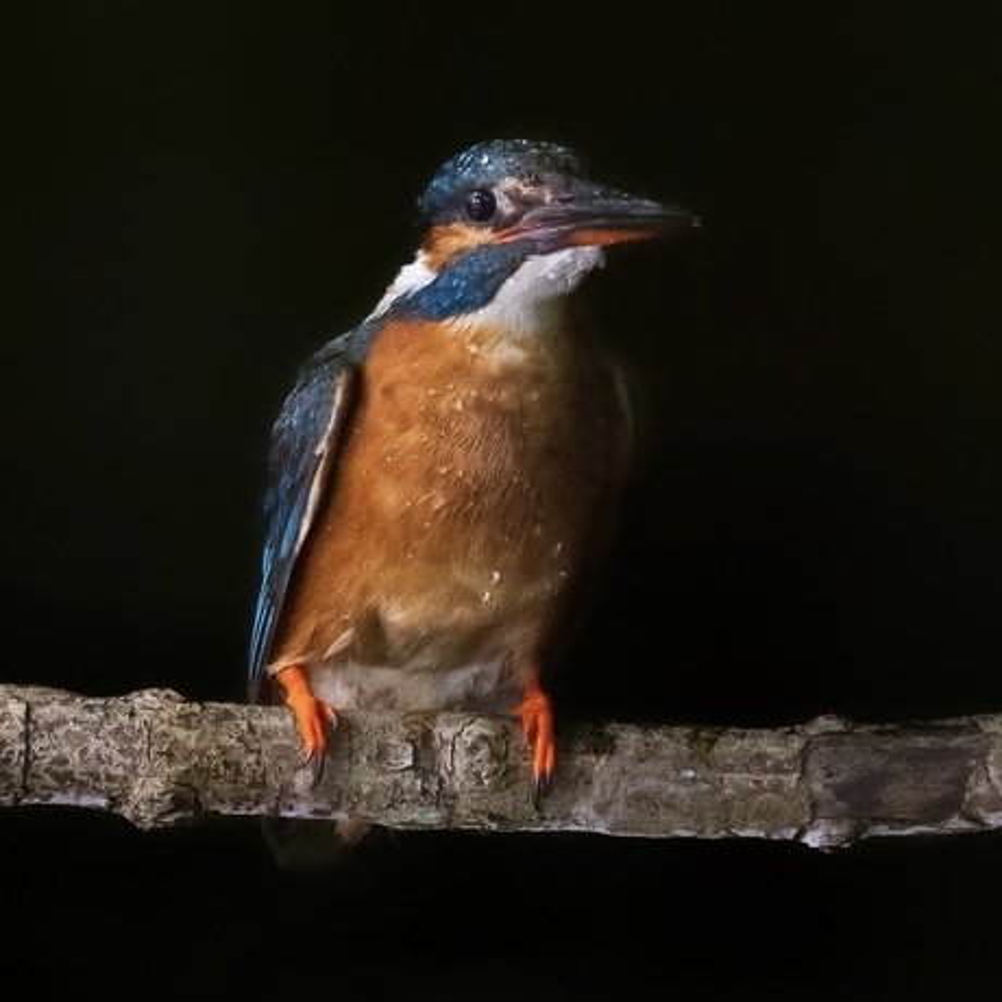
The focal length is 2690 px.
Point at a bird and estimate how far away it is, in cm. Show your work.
Position in the image: (451, 460)
Edges: (340, 839), (556, 147)
Span in pixels = √((556 - 340)² + (839 - 147)²) = 725 px
Real span ≈ 12.8 cm
Depth = focal length · real span / span in pixels = 2690 · 12.8 / 725 = 47.5 cm
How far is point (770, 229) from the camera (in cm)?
51.5
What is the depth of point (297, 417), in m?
0.480
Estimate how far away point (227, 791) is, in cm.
46.2
